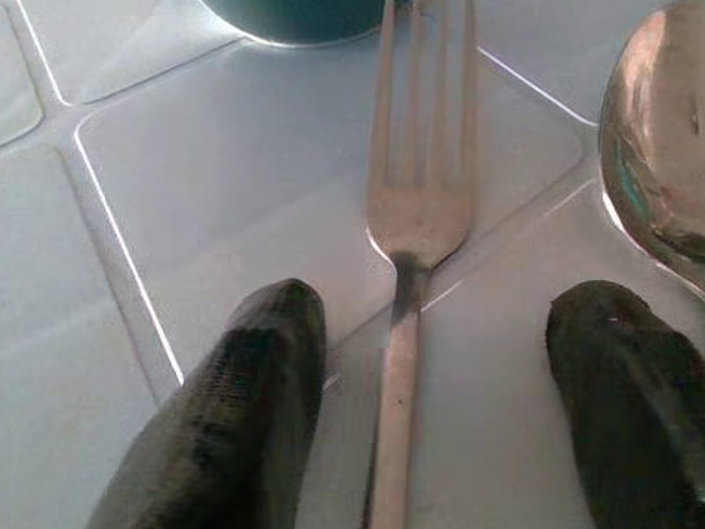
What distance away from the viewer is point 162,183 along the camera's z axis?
0.138m

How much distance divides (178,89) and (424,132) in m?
0.070

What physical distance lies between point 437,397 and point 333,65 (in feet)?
0.324

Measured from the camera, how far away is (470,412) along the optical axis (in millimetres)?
97

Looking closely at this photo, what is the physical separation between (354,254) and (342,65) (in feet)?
0.213

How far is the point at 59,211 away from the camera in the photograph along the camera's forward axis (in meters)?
0.135

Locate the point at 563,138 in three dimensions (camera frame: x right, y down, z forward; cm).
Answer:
(4.9, -2.9, 13.5)

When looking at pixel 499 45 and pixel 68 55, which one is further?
pixel 68 55

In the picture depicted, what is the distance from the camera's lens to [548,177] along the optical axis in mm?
128

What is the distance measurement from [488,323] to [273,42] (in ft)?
0.352

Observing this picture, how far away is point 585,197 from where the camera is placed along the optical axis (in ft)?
0.406

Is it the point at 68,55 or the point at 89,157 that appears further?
the point at 68,55

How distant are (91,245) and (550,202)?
0.096m

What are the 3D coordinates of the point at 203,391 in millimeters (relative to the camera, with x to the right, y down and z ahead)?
(-17, 15, 69)

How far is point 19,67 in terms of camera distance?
183mm

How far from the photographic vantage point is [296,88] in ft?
0.512

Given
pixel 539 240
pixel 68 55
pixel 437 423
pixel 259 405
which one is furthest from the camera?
pixel 68 55

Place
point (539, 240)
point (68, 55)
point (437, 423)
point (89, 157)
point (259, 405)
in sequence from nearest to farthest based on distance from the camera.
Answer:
point (259, 405) < point (437, 423) < point (539, 240) < point (89, 157) < point (68, 55)

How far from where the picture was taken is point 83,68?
0.583 feet

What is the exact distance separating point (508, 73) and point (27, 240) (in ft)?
0.392

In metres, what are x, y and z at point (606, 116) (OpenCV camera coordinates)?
(0.054, -0.032, 0.124)

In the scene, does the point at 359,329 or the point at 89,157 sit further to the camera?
the point at 89,157

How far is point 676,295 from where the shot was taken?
10.7 centimetres
